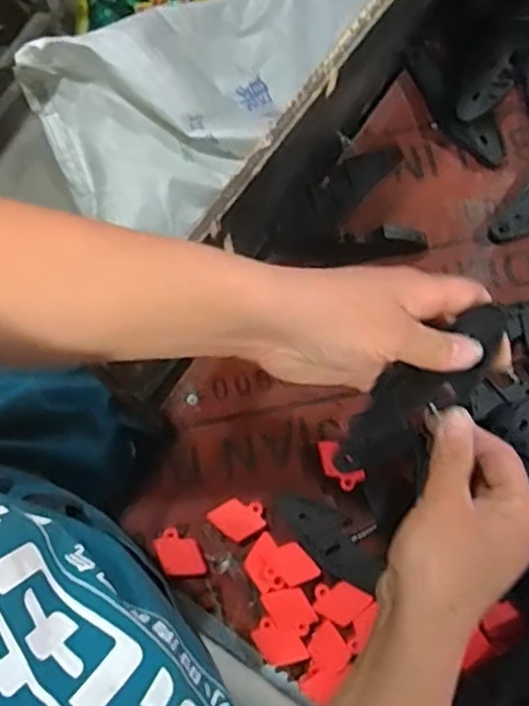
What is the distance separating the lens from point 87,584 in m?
0.28

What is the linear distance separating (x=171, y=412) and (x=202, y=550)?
0.11m

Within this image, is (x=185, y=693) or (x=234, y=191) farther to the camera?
(x=234, y=191)

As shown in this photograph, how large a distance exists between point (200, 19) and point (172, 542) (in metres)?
1.18

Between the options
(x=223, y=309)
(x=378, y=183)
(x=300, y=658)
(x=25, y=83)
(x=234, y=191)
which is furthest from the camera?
(x=25, y=83)

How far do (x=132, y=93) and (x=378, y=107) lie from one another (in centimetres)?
84.4

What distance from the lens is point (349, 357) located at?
0.33 m

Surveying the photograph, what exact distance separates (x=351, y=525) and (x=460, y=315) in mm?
219

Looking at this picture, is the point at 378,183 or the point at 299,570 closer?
the point at 299,570

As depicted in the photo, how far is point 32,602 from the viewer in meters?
0.25

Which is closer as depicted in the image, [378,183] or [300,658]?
[300,658]

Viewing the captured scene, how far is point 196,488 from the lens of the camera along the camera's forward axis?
51.9 centimetres

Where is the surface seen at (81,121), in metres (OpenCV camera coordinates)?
(-0.360, -0.455, 1.330)

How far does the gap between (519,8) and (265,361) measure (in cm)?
43.7

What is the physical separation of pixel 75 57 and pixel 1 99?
18.8cm

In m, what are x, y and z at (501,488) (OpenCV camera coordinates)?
(0.124, 0.071, 0.350)

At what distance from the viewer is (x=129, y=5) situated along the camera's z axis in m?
1.34

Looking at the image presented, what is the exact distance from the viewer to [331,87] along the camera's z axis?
438 millimetres

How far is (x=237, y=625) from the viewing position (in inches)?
19.59

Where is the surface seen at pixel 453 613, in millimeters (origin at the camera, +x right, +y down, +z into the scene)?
(93, 127, 325)

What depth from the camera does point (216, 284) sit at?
0.32 metres

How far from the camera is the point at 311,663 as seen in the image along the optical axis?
48.6 centimetres

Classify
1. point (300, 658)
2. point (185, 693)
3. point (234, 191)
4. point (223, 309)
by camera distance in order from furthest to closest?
point (300, 658) > point (234, 191) > point (223, 309) > point (185, 693)
